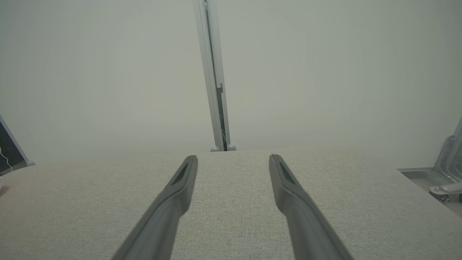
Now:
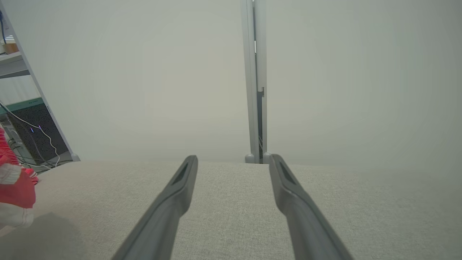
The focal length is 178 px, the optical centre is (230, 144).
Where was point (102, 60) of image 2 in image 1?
[56, 60]
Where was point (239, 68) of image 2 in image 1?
[197, 66]
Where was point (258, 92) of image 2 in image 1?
[217, 88]
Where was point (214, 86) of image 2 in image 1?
[175, 83]
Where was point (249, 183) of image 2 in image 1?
[207, 165]
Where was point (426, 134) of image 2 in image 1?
[360, 119]
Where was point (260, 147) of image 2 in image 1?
[224, 140]
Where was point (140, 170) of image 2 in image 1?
[102, 165]
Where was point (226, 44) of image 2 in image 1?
[183, 43]
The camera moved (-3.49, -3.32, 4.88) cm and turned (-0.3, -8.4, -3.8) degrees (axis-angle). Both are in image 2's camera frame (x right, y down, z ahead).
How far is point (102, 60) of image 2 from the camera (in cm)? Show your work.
Match in image 1: (56, 60)
Lens distortion: too large to triangulate
Depth ~ 68.6 cm
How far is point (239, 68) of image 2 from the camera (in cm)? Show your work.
Match in image 1: (197, 66)
Lens distortion: small
Corrected for the turn = (197, 66) rotated by (0.3, 8.4, 3.8) degrees = (229, 65)
Parallax in x = 229 - 239 = -10 px
Pixels from centre = 229 - 230 = -1 px
Depth = (focal length * move right - pixels from centre * move ahead) / parallax = (178 * (-3.49) - (-1) * 4.88) / (-10) = (-621.22 - (-4.88)) / (-10) = -616.34 / (-10) = 61.6 cm
